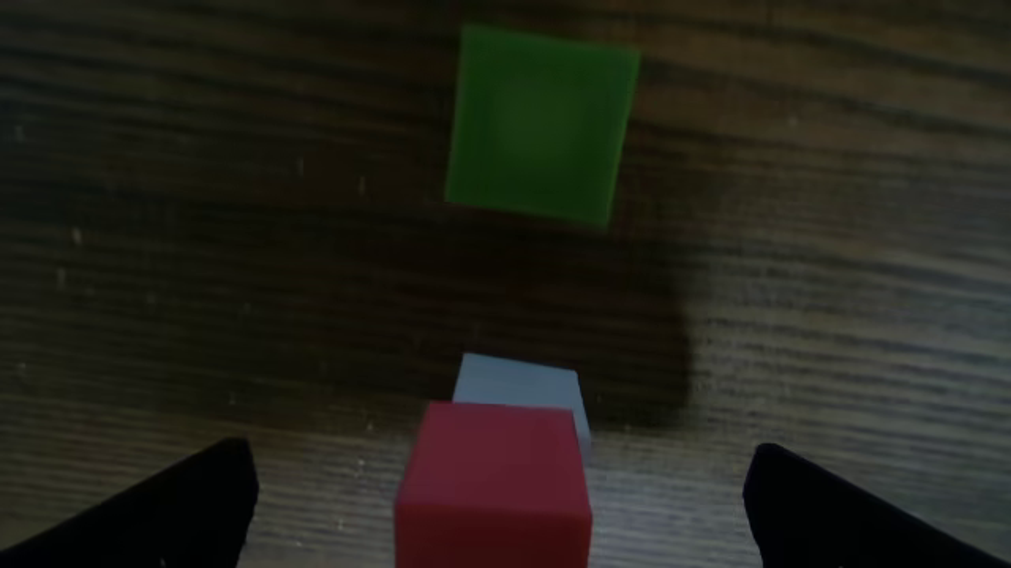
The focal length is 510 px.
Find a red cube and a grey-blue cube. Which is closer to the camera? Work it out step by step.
Red cube: at (493, 505), depth ≈ 6.6 cm
Grey-blue cube: at (522, 387), depth ≈ 11.0 cm
Depths: 6.6 < 11.0
Answer: red cube
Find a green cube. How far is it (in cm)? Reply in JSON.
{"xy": [542, 122], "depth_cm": 7.6}
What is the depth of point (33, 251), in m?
0.113
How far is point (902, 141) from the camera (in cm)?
9.9
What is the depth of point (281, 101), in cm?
10.2
